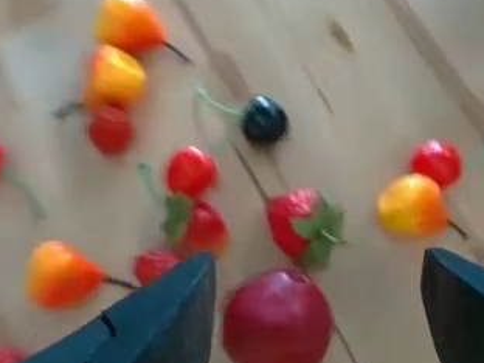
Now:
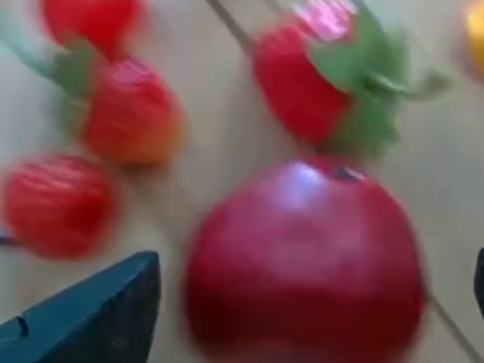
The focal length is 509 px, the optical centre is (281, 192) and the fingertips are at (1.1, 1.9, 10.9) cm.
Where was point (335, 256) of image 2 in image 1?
[291, 314]
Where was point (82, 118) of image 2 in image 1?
[179, 233]
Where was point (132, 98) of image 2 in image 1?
[206, 226]
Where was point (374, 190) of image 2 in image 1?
[312, 287]
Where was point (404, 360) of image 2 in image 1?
[318, 362]
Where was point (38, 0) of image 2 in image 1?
[164, 171]
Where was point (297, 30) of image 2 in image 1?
[287, 205]
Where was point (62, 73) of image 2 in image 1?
[172, 210]
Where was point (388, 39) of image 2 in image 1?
[329, 216]
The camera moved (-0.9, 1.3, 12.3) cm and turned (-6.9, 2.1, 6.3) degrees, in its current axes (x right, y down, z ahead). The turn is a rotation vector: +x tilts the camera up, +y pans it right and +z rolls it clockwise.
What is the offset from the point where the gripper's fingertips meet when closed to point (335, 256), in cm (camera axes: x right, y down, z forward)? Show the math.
In image 1: (291, 314)
Lens distortion: small
Corrected for the turn = (291, 314) rotated by (6.9, -2.1, -6.3) degrees = (282, 250)
Disparity in x = 282 − 335 = -53 px
Pixels from centre = 282 − 281 = 1 px
Depth = (focal length × move right − pixels from centre × move ahead) / disparity = (509 × (-0.9) − 1 × 12.3) / (-53) = (-458.1 − 12.3) / (-53) = -470.4 / (-53) = 8.9 cm
Right of the camera = (x − centre x) × depth / focal length = (335 − 281) × 8.9 / 509 = 0.9 cm
Down from the camera = (y − centre y) × depth / focal length = (256 − 192) × 8.9 / 509 = 1.1 cm
Offset = (right, down, depth) − fingertips = (0.9, 1.1, 8.9) − (1.1, 1.9, 10.9) = (-0.2, -0.8, -2.0) cm
If I closed now, would that point be between the fingertips? maybe
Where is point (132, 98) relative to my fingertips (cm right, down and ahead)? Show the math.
In image 1: (206, 226)
Lens distortion: small
Corrected for the turn = (206, 226) rotated by (6.9, -2.1, -6.3) degrees = (188, 174)
Disparity in y = 174 − 98 = 76 px
Pixels from centre = 174 − 192 = -18 px
Depth = (focal length × move down − pixels from centre × move ahead) / disparity = (509 × 1.3 − (-18) × 12.3) / 76 = (661.7 − (-221.4)) / 76 = 883.1 / 76 = 11.6 cm
Right of the camera = (x − centre x) × depth / focal length = (132 − 281) × 11.6 / 509 = -3.4 cm
Down from the camera = (y − centre y) × depth / focal length = (98 − 192) × 11.6 / 509 = -2.1 cm
Offset = (right, down, depth) − fingertips = (-3.4, -2.1, 11.6) − (1.1, 1.9, 10.9) = (-4.5, -4.0, 0.7) cm
If I closed now, would that point be between the fingertips? no
